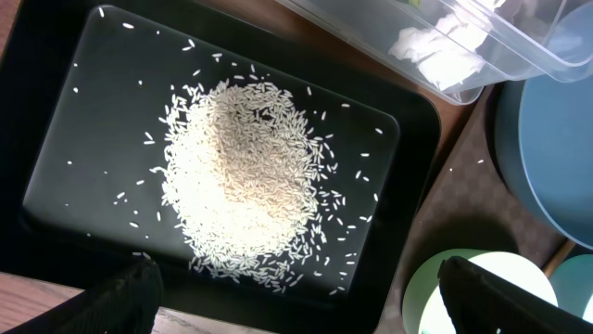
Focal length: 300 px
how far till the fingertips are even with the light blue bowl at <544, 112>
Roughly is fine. 8 in
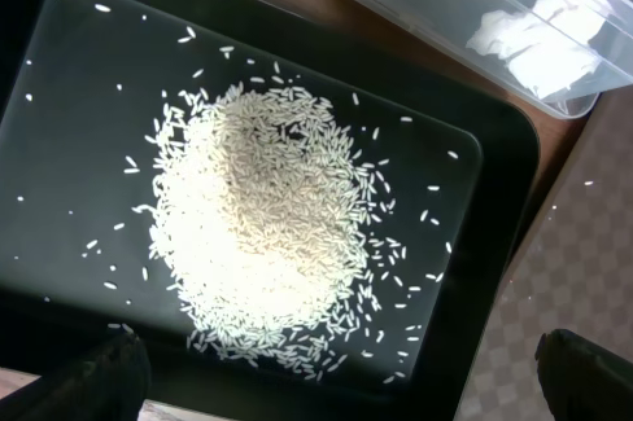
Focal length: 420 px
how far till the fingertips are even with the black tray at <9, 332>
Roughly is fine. 3 in
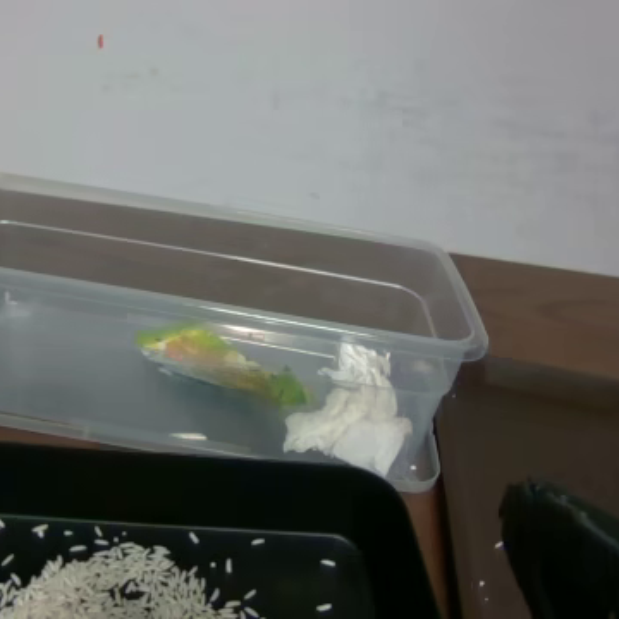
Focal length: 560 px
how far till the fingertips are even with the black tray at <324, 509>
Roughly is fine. 5 in
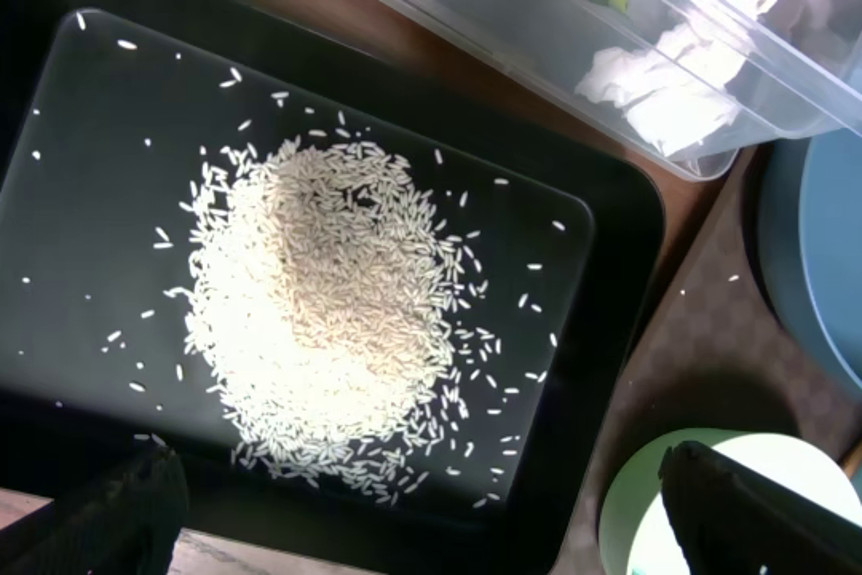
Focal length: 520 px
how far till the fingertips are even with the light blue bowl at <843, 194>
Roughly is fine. 8 in
